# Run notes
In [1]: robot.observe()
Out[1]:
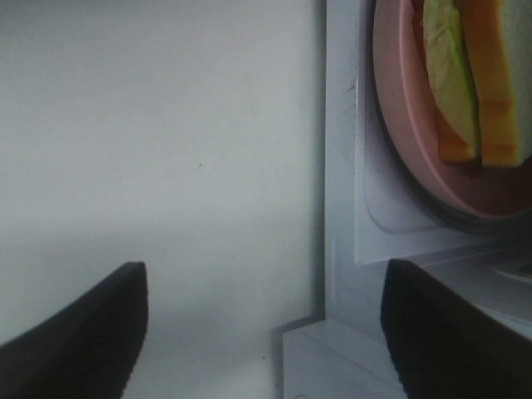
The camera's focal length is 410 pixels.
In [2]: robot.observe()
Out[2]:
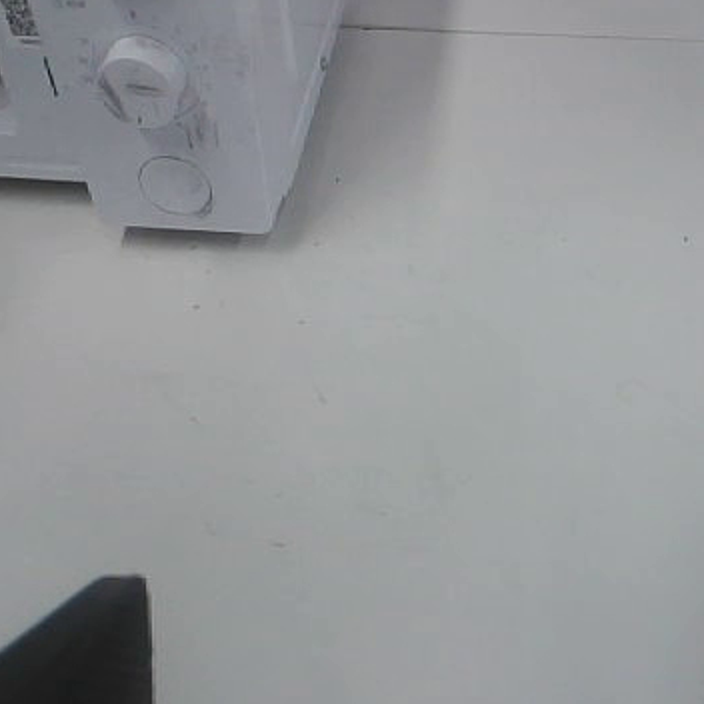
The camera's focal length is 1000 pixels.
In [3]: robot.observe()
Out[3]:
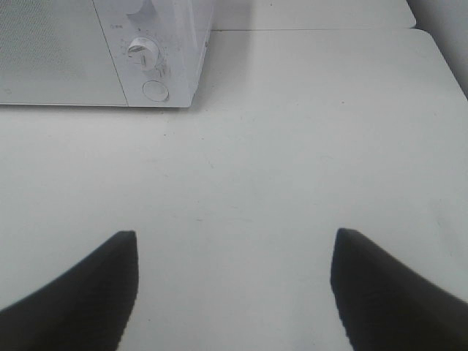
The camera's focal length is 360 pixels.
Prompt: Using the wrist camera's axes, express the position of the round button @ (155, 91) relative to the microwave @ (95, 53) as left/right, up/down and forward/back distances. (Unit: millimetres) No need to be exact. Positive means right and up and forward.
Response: [68, -41, 38]

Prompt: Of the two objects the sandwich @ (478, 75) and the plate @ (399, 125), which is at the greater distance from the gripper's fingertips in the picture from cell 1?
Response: sandwich

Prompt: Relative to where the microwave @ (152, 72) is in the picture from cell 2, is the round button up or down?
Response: down

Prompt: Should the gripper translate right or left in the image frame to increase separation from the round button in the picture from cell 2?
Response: right

